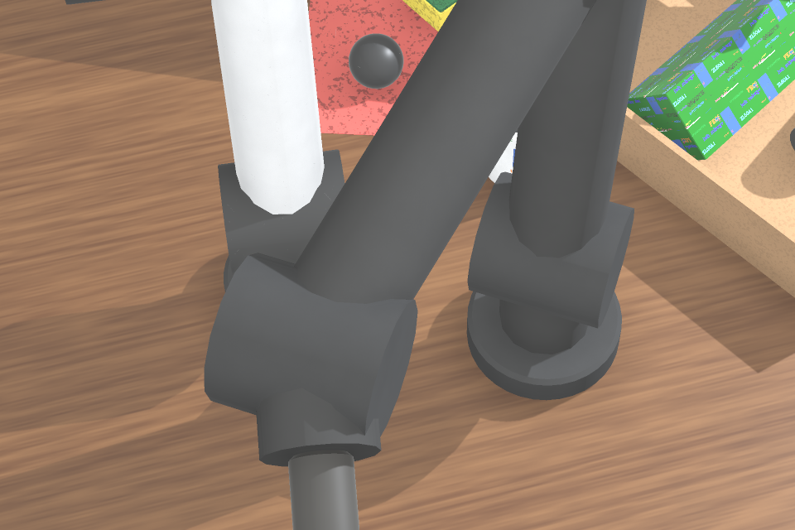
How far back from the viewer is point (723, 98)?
1.730 metres

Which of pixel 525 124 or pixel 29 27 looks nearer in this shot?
pixel 525 124

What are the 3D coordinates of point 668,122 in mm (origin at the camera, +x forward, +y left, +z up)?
(1728, -245, 128)

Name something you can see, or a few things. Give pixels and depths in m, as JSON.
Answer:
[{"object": "ball", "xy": [376, 60], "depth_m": 1.795}]

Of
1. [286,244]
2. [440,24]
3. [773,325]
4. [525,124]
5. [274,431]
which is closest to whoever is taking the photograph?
[274,431]

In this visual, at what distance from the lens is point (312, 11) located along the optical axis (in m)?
1.888

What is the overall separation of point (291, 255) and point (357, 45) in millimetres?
307

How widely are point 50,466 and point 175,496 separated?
11.2cm

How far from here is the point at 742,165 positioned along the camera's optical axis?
5.842 feet

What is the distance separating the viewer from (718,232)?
1.735m

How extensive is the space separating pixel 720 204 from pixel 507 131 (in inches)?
19.88

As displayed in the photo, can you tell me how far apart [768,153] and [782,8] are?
0.135 m

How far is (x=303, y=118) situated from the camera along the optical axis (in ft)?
4.936

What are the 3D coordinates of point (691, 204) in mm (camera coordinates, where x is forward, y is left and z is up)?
(1738, -267, 55)

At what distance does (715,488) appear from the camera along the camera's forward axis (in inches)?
63.54

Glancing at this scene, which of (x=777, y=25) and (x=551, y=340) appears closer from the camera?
(x=551, y=340)

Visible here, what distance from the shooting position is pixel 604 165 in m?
1.454

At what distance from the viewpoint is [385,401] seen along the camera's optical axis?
1254 mm
